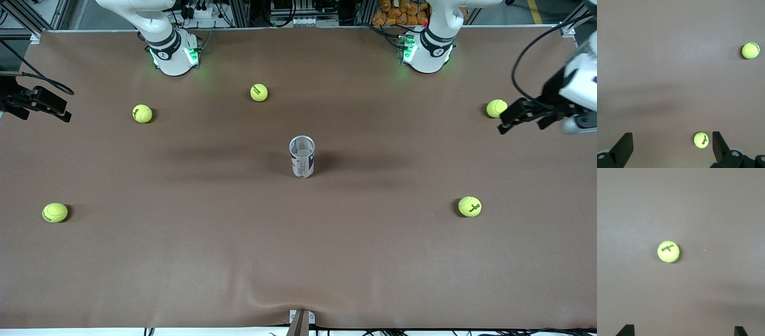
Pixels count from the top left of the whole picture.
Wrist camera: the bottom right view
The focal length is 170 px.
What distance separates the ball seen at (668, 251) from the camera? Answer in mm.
519 millimetres

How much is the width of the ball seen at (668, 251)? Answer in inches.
2.8 inches

